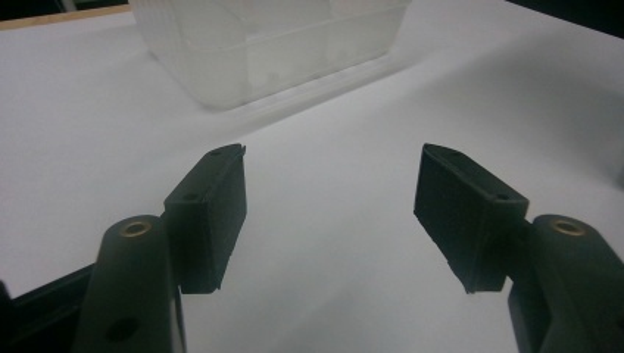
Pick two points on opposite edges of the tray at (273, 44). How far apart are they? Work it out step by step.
Actual size ≈ 21.7 cm
Edges: (153, 54), (384, 54)
Apparent size = 384 − 153 = 231 px
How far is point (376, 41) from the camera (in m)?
0.306
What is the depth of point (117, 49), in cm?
29.8
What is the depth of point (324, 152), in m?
0.225
